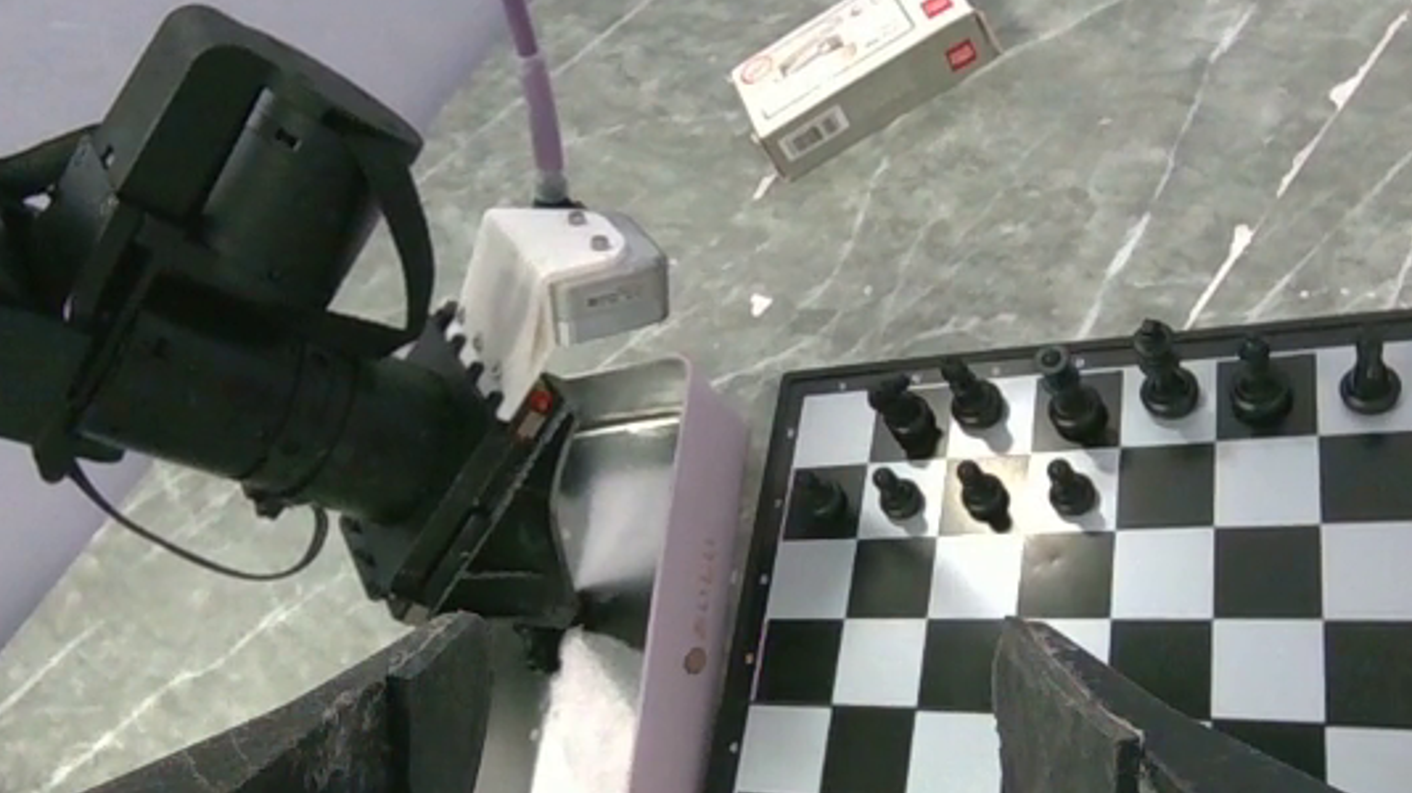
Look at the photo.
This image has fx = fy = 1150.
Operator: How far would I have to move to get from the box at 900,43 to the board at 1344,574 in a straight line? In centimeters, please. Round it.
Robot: 30 cm
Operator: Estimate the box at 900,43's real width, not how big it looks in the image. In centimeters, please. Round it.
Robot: 6 cm
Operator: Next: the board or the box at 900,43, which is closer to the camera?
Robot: The board
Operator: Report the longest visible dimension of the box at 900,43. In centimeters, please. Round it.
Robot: 11 cm
